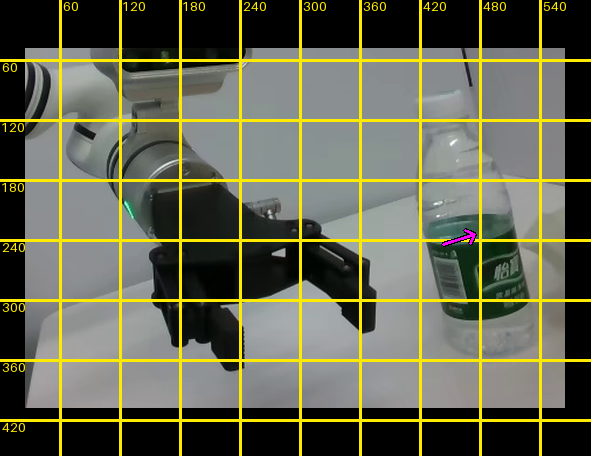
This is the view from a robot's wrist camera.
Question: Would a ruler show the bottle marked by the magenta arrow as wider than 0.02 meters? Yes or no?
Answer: Yes.

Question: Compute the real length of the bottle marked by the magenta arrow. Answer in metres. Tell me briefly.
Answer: Looks like 0.177 meters.

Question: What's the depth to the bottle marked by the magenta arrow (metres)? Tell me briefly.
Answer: 0.465 meters.

